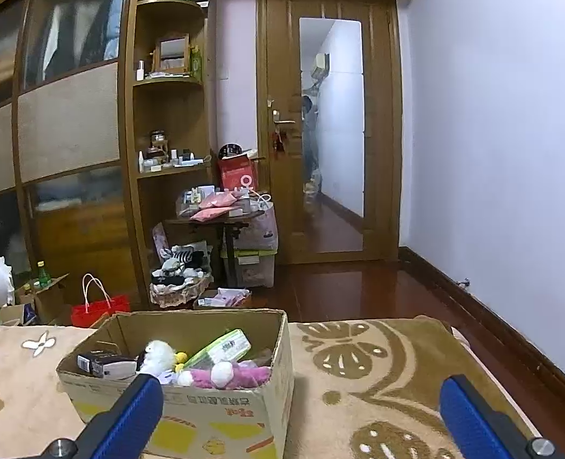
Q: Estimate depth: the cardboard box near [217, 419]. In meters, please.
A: 0.251 m
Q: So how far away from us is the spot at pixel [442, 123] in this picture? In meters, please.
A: 1.603 m
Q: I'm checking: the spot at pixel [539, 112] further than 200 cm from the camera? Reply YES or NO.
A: NO
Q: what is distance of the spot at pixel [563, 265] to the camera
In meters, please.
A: 0.809 m
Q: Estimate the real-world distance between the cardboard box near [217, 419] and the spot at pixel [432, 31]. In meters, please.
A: 2.080 m
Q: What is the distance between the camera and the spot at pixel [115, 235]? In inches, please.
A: 59.2 in
